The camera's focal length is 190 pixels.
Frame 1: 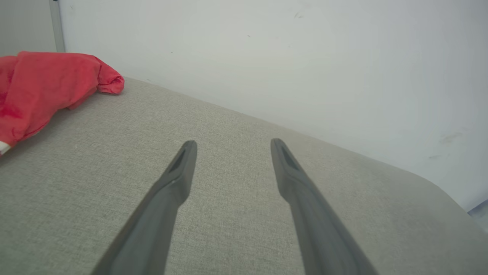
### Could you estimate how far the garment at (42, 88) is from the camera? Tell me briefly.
The depth is 0.224 m.

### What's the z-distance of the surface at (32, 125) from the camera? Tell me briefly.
It's about 0.205 m away.

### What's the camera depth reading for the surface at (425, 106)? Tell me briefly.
Estimated at 0.614 m.

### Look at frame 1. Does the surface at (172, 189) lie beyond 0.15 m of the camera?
No

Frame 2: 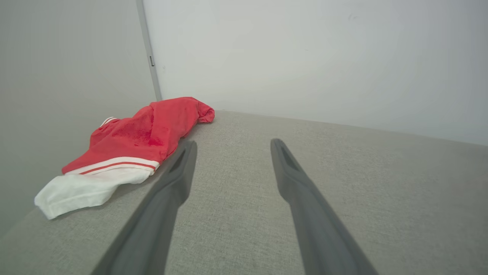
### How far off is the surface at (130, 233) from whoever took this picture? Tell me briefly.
The depth is 0.057 m.

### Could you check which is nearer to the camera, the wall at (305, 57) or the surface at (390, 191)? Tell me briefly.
The surface at (390, 191), I think.

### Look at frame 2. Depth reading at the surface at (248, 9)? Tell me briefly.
0.564 m, roughly.

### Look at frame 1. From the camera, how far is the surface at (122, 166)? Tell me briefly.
0.232 m or so.

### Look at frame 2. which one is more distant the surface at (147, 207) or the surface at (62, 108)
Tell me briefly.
The surface at (62, 108) is the more distant one.

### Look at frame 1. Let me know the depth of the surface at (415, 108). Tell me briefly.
I'd say 0.619 m.

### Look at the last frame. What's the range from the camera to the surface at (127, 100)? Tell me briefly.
0.635 m.

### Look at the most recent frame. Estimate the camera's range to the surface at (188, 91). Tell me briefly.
About 0.753 m from the camera.

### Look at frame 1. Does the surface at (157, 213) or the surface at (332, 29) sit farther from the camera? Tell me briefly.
The surface at (332, 29) is further away.

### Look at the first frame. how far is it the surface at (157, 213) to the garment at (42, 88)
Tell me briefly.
roughly 0.285 m

